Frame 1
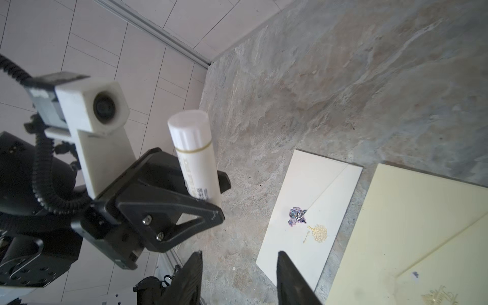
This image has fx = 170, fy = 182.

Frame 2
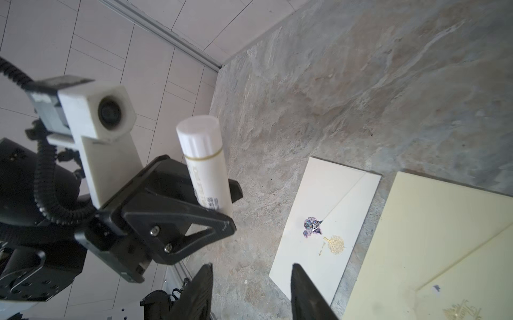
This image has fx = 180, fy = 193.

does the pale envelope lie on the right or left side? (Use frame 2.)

right

